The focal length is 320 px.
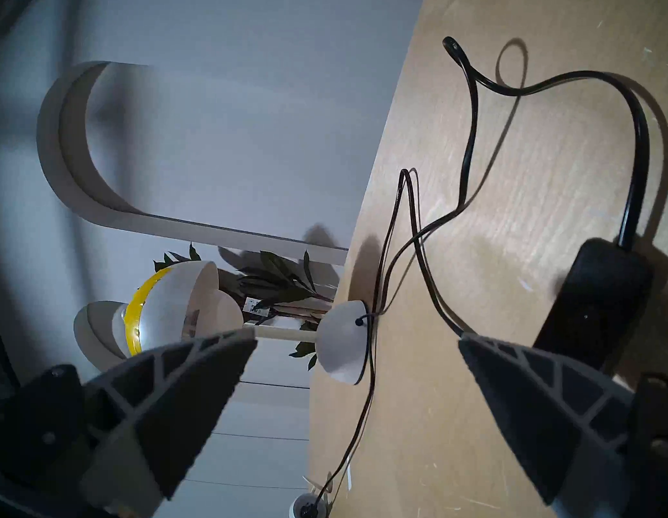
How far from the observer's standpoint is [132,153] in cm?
156.5

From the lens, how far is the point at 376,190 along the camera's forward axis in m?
0.47

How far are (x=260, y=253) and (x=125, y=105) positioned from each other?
1.01 metres

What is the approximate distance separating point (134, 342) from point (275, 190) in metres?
1.41

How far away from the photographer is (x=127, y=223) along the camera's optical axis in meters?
1.61

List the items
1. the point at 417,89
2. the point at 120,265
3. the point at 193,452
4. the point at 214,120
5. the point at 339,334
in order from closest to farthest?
the point at 193,452, the point at 417,89, the point at 339,334, the point at 214,120, the point at 120,265

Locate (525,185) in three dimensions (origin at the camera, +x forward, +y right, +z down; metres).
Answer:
(0.160, 0.105, -0.040)

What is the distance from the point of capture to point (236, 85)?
141.2cm

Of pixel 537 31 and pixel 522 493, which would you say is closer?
pixel 522 493

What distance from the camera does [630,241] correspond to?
0.283ft

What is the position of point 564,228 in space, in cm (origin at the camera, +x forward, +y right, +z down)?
(13.0, 10.5, -1.3)

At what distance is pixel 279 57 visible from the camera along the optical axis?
1.21 meters

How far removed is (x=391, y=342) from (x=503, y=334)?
0.563ft

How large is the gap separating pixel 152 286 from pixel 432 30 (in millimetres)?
448

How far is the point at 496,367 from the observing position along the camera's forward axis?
0.274 feet

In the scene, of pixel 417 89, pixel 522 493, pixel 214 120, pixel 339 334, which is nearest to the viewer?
pixel 522 493

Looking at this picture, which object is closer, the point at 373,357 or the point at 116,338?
the point at 373,357

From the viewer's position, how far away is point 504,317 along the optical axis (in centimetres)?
16.3

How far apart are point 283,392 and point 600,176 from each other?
260.9 centimetres

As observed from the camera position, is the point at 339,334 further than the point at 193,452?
Yes

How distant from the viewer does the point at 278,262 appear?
5.202 feet

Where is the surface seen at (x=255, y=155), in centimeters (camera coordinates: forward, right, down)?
(158.8, -40.8, -52.6)

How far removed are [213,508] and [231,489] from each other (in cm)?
19.5
